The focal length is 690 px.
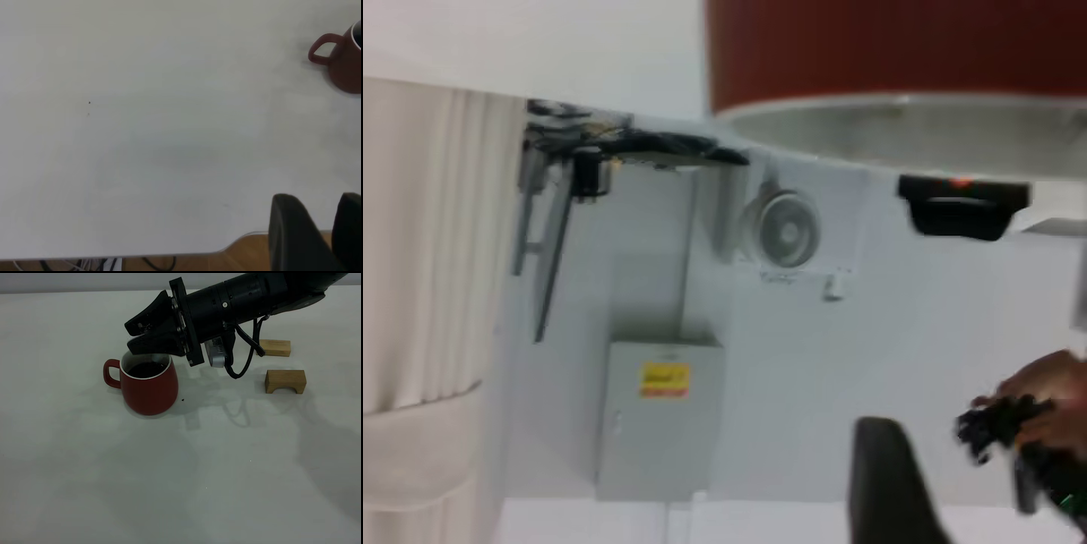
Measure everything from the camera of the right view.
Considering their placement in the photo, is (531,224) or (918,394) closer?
(531,224)

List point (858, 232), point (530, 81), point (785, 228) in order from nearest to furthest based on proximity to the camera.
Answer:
point (530, 81) < point (785, 228) < point (858, 232)

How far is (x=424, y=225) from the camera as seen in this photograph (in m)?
0.670

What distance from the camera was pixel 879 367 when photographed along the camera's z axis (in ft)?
11.048

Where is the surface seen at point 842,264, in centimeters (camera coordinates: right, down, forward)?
(53.5, -6.4, 299.6)

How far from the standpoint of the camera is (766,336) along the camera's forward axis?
3258 millimetres

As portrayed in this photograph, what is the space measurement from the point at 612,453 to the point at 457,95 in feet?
8.977

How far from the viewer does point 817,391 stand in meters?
3.341

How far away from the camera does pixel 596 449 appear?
3223 millimetres

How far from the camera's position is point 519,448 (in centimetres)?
316.4

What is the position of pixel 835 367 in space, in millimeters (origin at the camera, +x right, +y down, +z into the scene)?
(562, 434, 3334)

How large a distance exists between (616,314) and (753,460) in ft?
3.215

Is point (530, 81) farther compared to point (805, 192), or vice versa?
point (805, 192)

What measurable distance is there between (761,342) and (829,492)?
85.2 centimetres

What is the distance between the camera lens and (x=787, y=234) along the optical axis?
8.426ft

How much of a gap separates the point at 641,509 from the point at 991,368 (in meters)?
1.849

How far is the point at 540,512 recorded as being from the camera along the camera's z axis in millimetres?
3219

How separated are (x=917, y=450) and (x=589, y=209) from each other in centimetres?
199.8

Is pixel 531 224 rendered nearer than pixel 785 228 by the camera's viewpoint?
Yes

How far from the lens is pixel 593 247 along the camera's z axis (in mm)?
3075

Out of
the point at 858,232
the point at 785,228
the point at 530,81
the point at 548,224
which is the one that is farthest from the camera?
the point at 858,232

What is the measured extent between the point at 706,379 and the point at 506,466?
0.989m

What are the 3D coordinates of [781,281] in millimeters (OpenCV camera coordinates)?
(290, 16, 3224)
